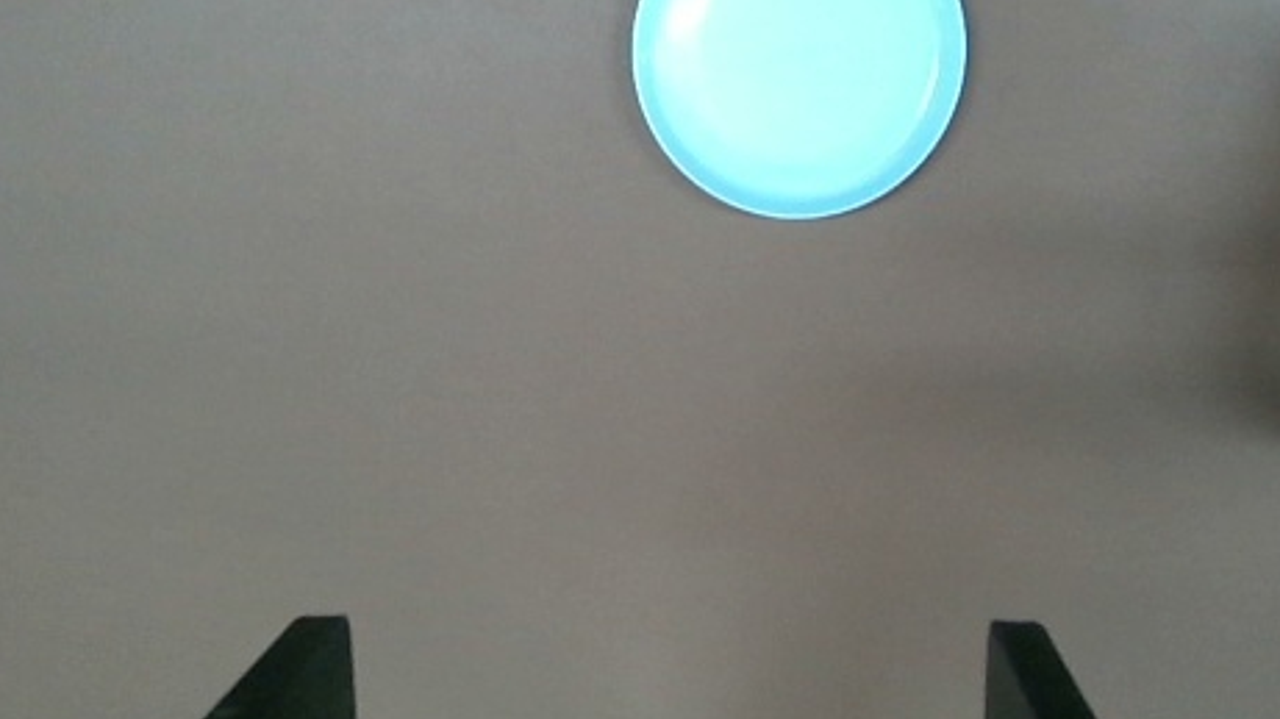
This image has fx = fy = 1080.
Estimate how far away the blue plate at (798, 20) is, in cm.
60.9
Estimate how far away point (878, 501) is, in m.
0.66
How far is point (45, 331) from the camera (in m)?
0.67
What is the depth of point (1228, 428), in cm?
64.2
